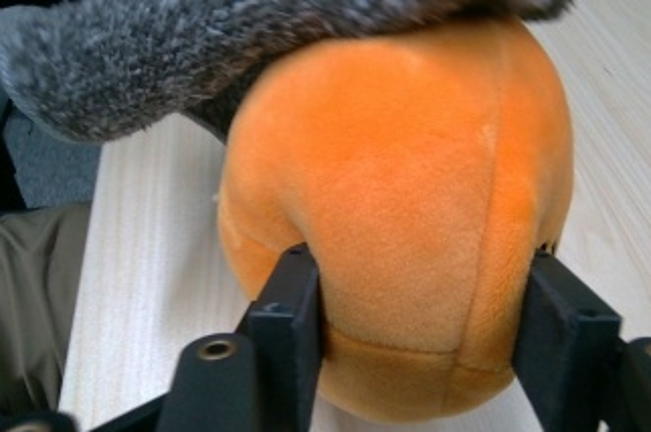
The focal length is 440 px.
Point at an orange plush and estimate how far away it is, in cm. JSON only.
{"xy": [397, 166], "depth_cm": 7.8}
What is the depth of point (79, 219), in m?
0.306
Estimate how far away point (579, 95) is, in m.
0.311
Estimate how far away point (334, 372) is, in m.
0.093
